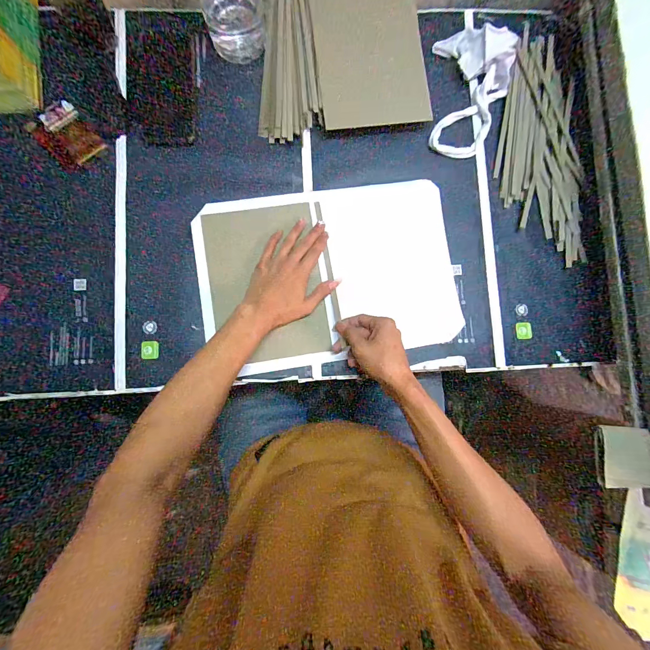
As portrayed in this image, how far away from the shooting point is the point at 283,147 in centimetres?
52.8

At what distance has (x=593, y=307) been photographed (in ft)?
1.652

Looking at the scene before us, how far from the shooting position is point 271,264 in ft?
1.584

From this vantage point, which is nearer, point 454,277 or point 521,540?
point 521,540

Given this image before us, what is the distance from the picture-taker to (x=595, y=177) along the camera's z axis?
1.648 feet

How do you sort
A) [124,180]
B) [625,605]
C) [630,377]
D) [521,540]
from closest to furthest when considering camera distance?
[521,540], [630,377], [124,180], [625,605]

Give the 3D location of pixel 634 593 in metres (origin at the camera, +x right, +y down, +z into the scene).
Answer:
(0.585, 0.507, 0.624)

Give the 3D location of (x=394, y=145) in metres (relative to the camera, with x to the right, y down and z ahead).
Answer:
(0.112, -0.290, 0.535)

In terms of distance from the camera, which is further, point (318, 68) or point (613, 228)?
point (318, 68)

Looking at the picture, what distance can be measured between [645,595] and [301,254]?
0.892 meters

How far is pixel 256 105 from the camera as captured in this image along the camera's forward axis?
20.97 inches

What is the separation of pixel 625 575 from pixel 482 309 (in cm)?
60.8

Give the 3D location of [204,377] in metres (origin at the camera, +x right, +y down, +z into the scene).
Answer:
(-0.136, 0.060, 0.374)

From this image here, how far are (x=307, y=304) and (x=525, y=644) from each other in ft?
1.424

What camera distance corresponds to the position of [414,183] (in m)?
0.530

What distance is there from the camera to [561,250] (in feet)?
1.754

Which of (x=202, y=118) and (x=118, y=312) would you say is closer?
(x=118, y=312)

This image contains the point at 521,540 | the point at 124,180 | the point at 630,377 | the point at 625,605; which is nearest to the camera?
the point at 521,540

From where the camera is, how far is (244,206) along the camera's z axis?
1.712ft

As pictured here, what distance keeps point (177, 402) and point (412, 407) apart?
26.5cm

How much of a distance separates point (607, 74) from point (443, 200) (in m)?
0.281

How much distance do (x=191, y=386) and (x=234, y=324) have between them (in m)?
0.102

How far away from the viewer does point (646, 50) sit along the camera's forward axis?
1.686 feet
